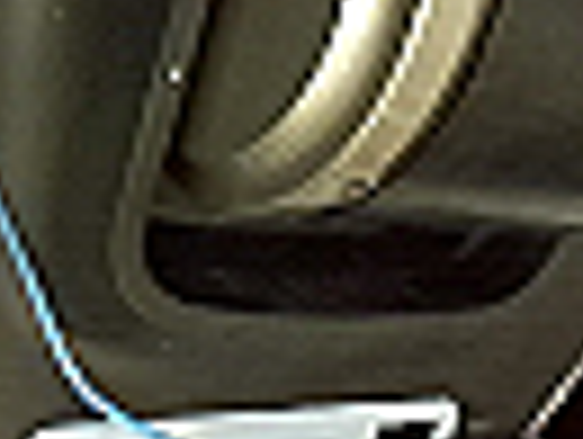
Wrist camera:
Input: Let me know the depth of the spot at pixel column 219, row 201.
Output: 9.1 inches
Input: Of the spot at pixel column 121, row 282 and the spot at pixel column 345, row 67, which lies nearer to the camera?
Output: The spot at pixel column 345, row 67
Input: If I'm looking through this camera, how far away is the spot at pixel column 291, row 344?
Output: 11.6 inches
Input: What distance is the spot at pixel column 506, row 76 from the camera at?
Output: 8.2 inches
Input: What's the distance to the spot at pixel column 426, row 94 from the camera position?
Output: 7.8 inches
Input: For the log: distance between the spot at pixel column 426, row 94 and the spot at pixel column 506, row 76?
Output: 0.9 inches
